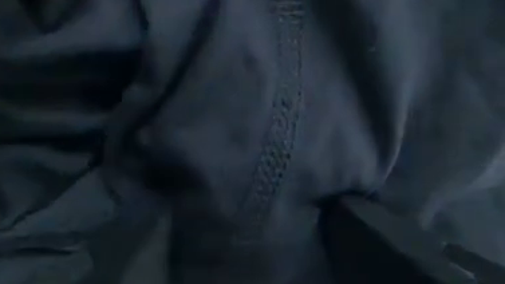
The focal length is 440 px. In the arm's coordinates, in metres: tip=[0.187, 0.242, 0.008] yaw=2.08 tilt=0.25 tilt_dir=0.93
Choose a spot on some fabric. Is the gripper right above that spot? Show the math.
Fabric: at (275, 156)
Where the gripper would land: (255, 202)
Offset right in the image ≈ 0.001 m
Offset up in the image ≈ 0.024 m
Image right, in the arm's axes = (cos(yaw), sin(yaw)) = (cos(2.08), sin(2.08)) = (-0.487, 0.873)
Image up, in the arm's axes = (-sin(yaw), cos(yaw)) = (-0.873, -0.487)
Move = offset right · image right + offset up · image up = 0.001 · (-0.487, 0.873) + 0.024 · (-0.873, -0.487) = (-0.021, -0.011) m
Target = tip + move = (0.187, 0.242) + (-0.021, -0.011) = (0.166, 0.231) m
Distance to move = √((-0.021)² + (-0.011)²) = 0.024 m
Lined up (within 0.02 m)? 0.024 ≥ 0.02, so no
